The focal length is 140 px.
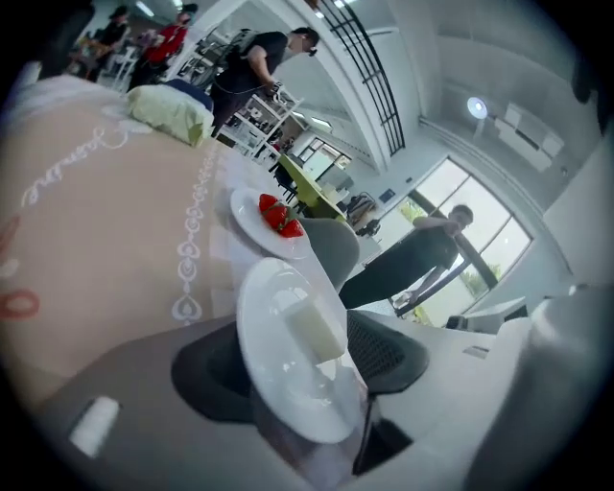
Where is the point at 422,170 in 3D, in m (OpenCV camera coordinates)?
(3.255, -2.056, 3.205)

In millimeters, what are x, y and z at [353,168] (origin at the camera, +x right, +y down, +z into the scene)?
(1582, -2552, 4515)

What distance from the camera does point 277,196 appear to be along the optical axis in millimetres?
337

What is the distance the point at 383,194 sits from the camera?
382.6cm

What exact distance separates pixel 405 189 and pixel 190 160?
461.4 centimetres

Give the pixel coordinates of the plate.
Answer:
(287, 345)

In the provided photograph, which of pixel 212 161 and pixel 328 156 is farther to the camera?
pixel 328 156

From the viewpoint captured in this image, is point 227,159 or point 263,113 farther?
point 263,113

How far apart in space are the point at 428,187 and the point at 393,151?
154.2 centimetres

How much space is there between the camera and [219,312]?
0.291 ft

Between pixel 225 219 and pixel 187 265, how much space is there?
7.9 cm

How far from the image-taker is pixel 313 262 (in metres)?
0.244

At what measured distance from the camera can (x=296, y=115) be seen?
4.328 metres

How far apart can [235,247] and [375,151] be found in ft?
14.958

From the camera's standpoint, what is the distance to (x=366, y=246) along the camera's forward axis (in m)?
3.584

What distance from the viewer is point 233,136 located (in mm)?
2141

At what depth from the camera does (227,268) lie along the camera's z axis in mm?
118

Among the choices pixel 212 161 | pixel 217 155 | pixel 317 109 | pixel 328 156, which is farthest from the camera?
pixel 328 156
